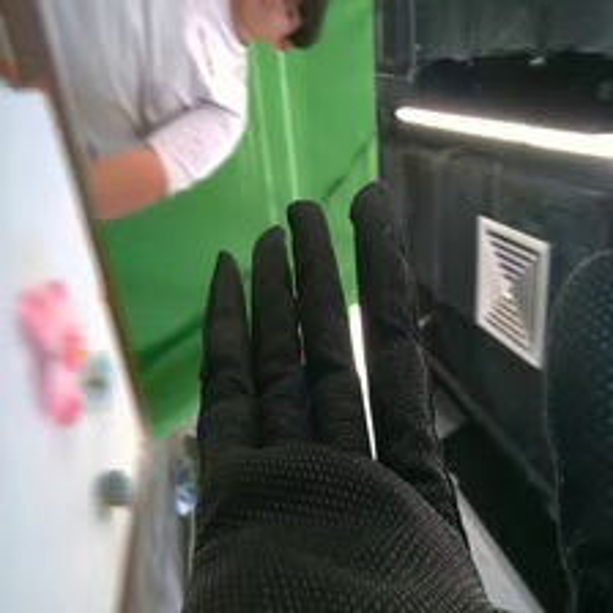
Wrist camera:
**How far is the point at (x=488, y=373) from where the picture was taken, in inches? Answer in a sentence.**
The distance between the lens and the point at (x=488, y=373) is 99.9 inches.

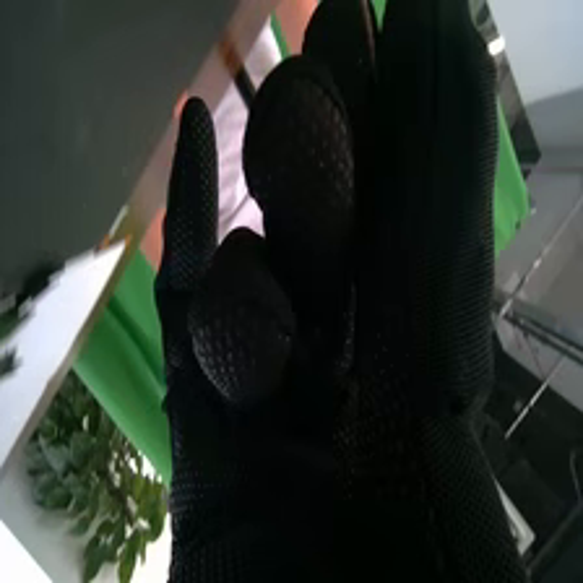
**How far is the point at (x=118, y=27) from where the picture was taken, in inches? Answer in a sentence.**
The distance between the lens and the point at (x=118, y=27) is 6.1 inches.

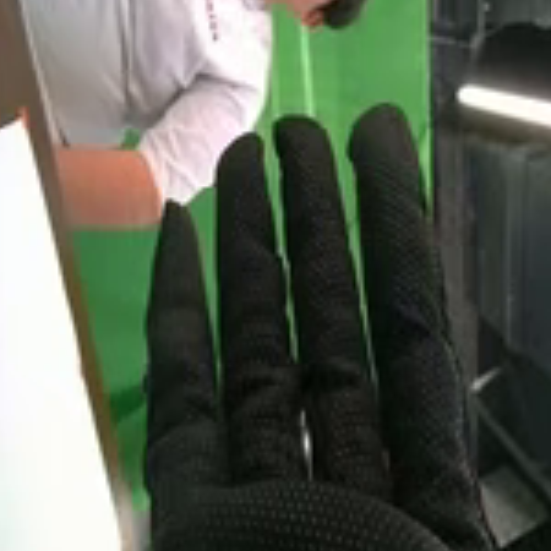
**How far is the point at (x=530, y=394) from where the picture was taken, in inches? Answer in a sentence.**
The distance between the lens and the point at (x=530, y=394) is 102.1 inches.

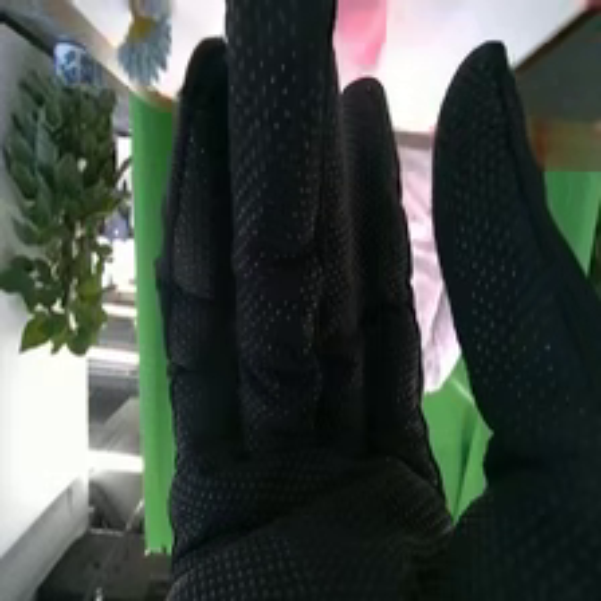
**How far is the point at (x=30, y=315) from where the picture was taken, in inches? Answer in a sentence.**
The distance between the lens and the point at (x=30, y=315) is 92.8 inches.

